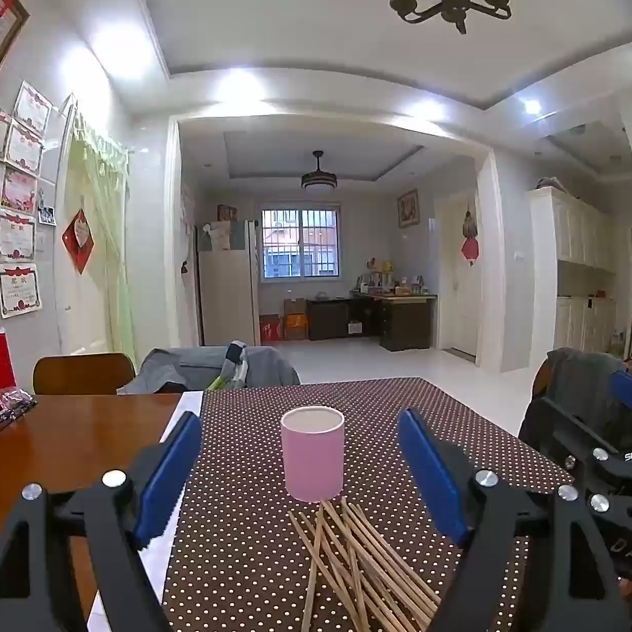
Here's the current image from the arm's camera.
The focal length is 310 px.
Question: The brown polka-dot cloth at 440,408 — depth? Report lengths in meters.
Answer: Around 0.620 m.

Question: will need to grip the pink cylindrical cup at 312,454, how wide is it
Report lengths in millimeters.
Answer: Around 77 mm.

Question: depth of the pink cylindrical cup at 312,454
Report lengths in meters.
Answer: Around 0.350 m.

